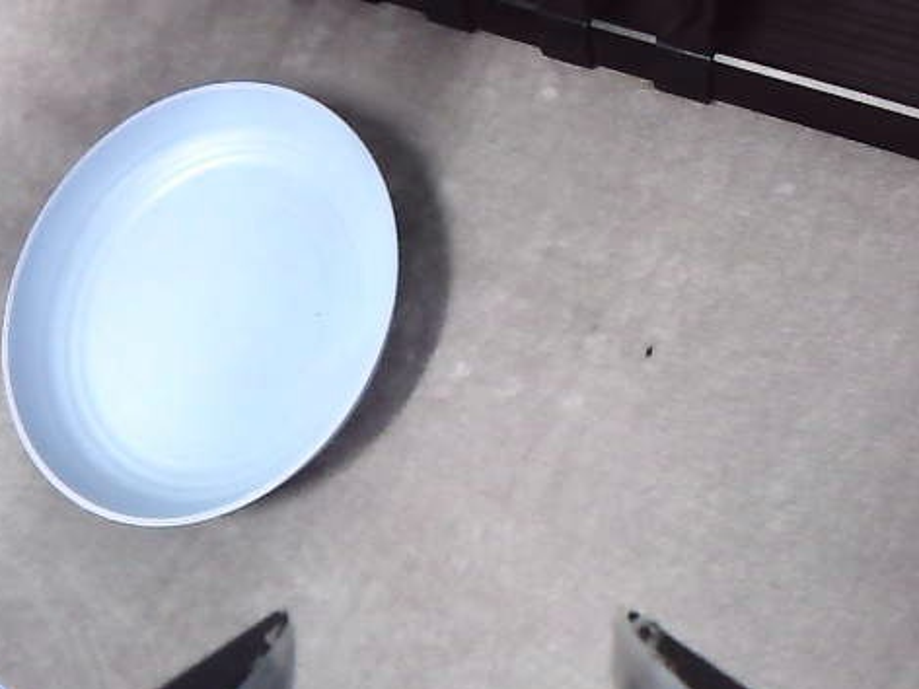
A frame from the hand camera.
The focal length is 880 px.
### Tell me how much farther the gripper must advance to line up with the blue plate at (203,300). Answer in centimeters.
29.1cm

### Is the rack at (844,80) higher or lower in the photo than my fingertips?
higher

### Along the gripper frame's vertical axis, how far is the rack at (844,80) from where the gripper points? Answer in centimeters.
up by 8.6cm

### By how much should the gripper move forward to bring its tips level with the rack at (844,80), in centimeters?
22.7cm

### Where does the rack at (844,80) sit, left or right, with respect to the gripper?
right

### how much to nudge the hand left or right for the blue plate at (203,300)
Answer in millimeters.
left by 122mm

